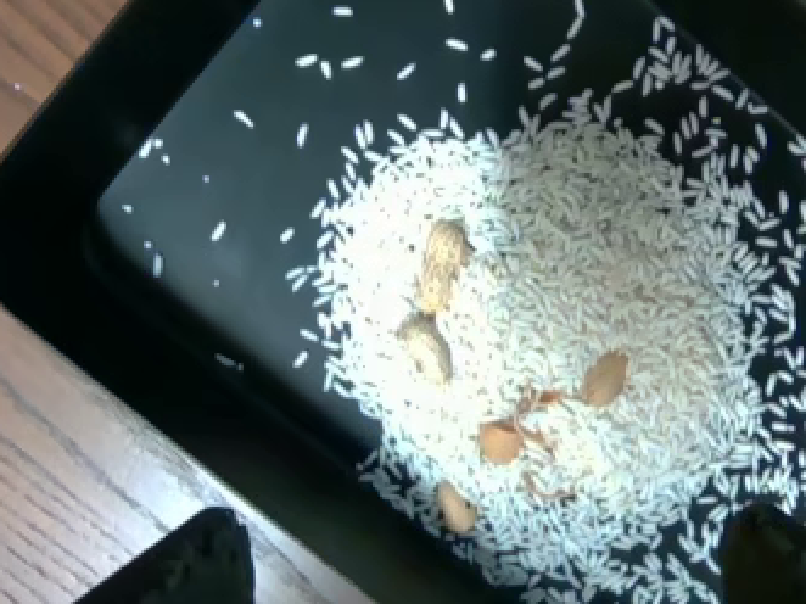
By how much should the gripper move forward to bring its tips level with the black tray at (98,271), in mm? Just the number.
139
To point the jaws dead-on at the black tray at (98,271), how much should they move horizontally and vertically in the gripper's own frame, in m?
0.113 to the left, then 0.031 down
